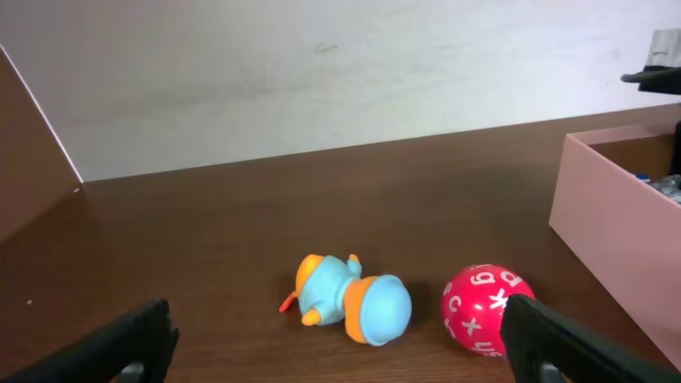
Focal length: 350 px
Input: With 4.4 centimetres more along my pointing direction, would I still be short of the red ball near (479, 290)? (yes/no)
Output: yes
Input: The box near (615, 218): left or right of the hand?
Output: I'm going with right.
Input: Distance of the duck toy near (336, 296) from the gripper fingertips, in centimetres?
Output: It's 19.2 centimetres.
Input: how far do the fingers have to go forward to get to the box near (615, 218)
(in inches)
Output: That'd be 6.1 inches.
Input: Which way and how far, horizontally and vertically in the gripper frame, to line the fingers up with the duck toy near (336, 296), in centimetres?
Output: The alignment correction needed for the duck toy near (336, 296) in gripper coordinates is 0.4 centimetres to the left and 12.7 centimetres down.
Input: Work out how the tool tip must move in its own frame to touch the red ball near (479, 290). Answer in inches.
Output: It's 3.7 inches to the right, 3.5 inches down and 4.3 inches forward.
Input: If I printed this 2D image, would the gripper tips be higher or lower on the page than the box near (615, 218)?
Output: The gripper tips are lower in the 2D image.
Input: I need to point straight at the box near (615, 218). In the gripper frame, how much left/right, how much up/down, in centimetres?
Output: To center the box near (615, 218) on the tool axis, the gripper moves 20.9 centimetres to the right and 6.0 centimetres down.
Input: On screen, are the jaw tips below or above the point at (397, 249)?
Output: The jaw tips appear below the point at (397, 249) in the image.
